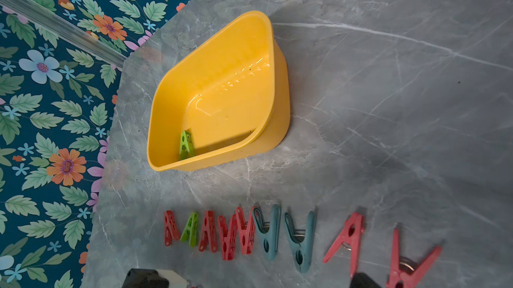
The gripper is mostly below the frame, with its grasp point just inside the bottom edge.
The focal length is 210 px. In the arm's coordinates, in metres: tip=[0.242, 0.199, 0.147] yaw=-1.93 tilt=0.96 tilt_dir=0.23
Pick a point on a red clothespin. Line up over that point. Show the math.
Red clothespin: pixel (402, 282)
Spot straight below the gripper: (336, 257)
Gap right in the picture: about 0.049 m
Gap up in the picture: about -0.014 m
Picture right, in the arm's axes = (cos(yaw), sin(yaw)) = (cos(-1.93), sin(-1.93)) = (-0.352, -0.936)
Picture up, in the arm's axes = (-sin(yaw), cos(yaw)) = (0.936, -0.352)
Move = gap right * picture right + gap up * picture up = 0.049 * (-0.352, -0.936) + (-0.014) * (0.936, -0.352) = (-0.030, -0.041) m
Goal = tip + move = (0.242, 0.199) + (-0.030, -0.041) = (0.212, 0.158) m
Length of the move = sqrt((-0.030)^2 + (-0.041)^2) = 0.051 m
Already lined up (within 0.02 m)? 0.051 >= 0.02, so no
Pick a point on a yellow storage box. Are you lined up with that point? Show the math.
Yellow storage box: pixel (222, 94)
Spot straight below the gripper: (336, 257)
Gap right in the picture: about -0.152 m
Gap up in the picture: about 0.228 m
Picture right, in the arm's axes = (cos(yaw), sin(yaw)) = (cos(-1.93), sin(-1.93)) = (-0.352, -0.936)
Picture up, in the arm's axes = (-sin(yaw), cos(yaw)) = (0.936, -0.352)
Move = gap right * picture right + gap up * picture up = -0.152 * (-0.352, -0.936) + 0.228 * (0.936, -0.352) = (0.267, 0.062) m
Goal = tip + move = (0.242, 0.199) + (0.267, 0.062) = (0.509, 0.261) m
Length of the move = sqrt(0.267^2 + 0.062^2) = 0.274 m
Lined up (within 0.02 m)? 0.274 >= 0.02, so no
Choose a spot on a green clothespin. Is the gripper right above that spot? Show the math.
Green clothespin: pixel (190, 231)
Spot straight below the gripper: (336, 257)
Gap right in the picture: about -0.213 m
Gap up in the picture: about 0.022 m
Picture right, in the arm's axes = (cos(yaw), sin(yaw)) = (cos(-1.93), sin(-1.93)) = (-0.352, -0.936)
Picture up, in the arm's axes = (-sin(yaw), cos(yaw)) = (0.936, -0.352)
Move = gap right * picture right + gap up * picture up = -0.213 * (-0.352, -0.936) + 0.022 * (0.936, -0.352) = (0.096, 0.192) m
Goal = tip + move = (0.242, 0.199) + (0.096, 0.192) = (0.338, 0.391) m
Length of the move = sqrt(0.096^2 + 0.192^2) = 0.215 m
Lined up (within 0.02 m)? 0.215 >= 0.02, so no
